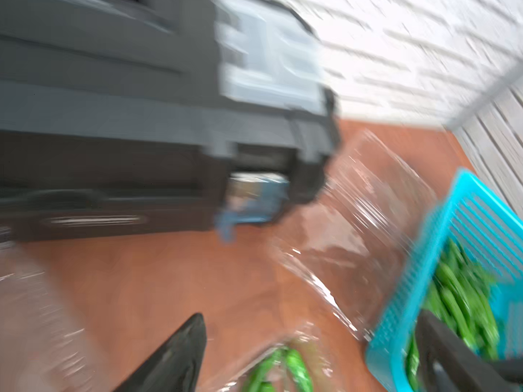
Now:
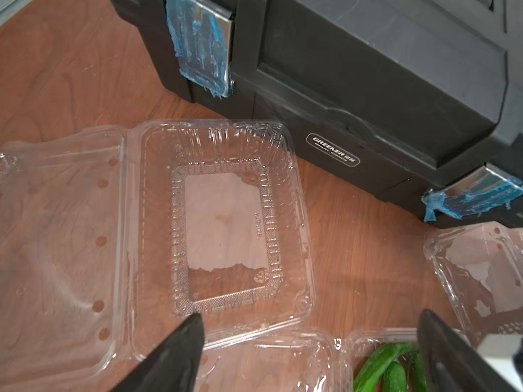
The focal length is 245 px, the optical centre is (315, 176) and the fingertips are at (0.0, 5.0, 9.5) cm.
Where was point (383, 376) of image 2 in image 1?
out of view
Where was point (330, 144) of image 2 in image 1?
[84, 218]
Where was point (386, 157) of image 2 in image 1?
[141, 210]
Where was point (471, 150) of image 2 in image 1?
[207, 171]
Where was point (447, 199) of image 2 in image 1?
[236, 211]
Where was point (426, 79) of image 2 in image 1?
[93, 134]
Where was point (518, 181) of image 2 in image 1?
[274, 175]
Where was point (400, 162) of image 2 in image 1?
[158, 207]
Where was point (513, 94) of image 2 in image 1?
[200, 114]
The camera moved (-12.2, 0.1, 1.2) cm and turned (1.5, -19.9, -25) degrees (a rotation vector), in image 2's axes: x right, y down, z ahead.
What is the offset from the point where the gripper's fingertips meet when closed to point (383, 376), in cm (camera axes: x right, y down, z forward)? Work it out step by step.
Match in image 1: out of view, so can't triangulate
Depth by eye ≈ 24.2 cm
Right of the camera ≈ 6.8 cm
Down from the camera ≈ 18.5 cm
Offset = (right, down, depth) − fingertips = (6.8, 18.5, 24.2) − (0.0, 5.0, 9.5) = (6.8, 13.5, 14.7) cm
Between the fingers? no
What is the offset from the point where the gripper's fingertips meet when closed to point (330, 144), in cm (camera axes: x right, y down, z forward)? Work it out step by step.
Match in image 1: (84, 218)
Lens distortion: small
With the camera's turn undone = (84, 218) rotated by (-1.5, 19.9, 25) degrees = (209, 150)
Disparity in x = 209 − 330 = -121 px
Pixels from centre = 209 − 315 = -106 px
Depth = (focal length × move right − pixels from centre × move ahead) ÷ disparity = (245 × (-12.2) − (-106) × 1.2) ÷ (-121) = (-2989 − (-127.2)) ÷ (-121) = -2861.8 ÷ (-121) = 23.7 cm
Right of the camera ≈ 1.4 cm
Down from the camera ≈ -2.9 cm
Offset = (right, down, depth) − fingertips = (1.4, -2.9, 23.7) − (0.0, 5.0, 9.5) = (1.4, -7.9, 14.2) cm
Between the fingers? no
